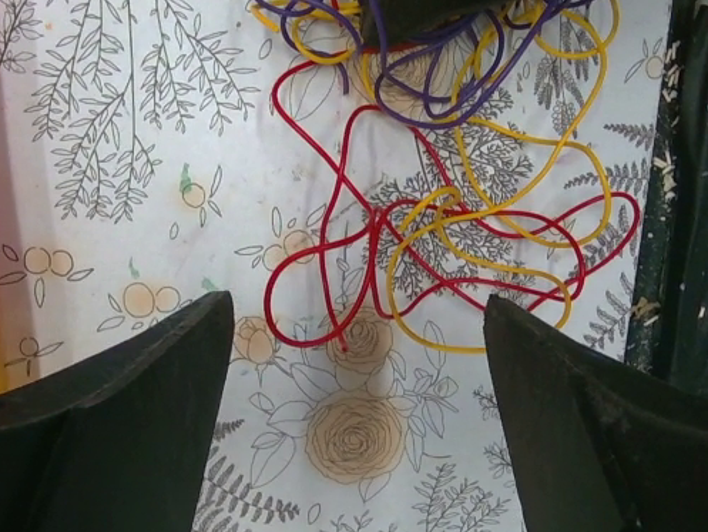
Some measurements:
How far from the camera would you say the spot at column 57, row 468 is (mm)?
Depth: 68 mm.

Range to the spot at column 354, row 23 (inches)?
Maybe 7.4 in.

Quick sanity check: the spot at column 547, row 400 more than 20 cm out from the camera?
No

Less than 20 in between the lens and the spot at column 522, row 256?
Yes

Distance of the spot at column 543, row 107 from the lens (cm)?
Somewhere near 21.1 cm.

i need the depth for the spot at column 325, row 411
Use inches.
The camera is 8.7 in from the spot at column 325, row 411.

